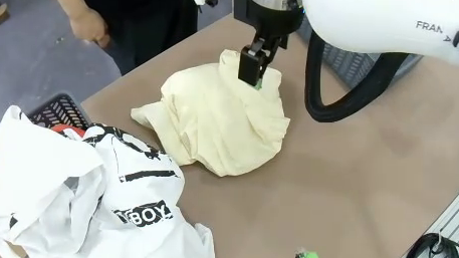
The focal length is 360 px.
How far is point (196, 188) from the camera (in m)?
0.624
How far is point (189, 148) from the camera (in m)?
0.605
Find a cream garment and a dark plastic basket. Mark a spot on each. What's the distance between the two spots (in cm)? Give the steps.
Cream garment: pixel (216, 121), depth ~ 59.9 cm
Dark plastic basket: pixel (59, 109), depth ~ 57.9 cm
Difference in the image plane ~ 26.1 cm
Depth difference = 59.9 - 57.9 = 2.0 cm
Distance = sqrt(difference in the image plane**2 + depth difference**2) = sqrt(26.1**2 + 2.0**2) = 26.2 cm
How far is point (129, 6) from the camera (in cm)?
82.3
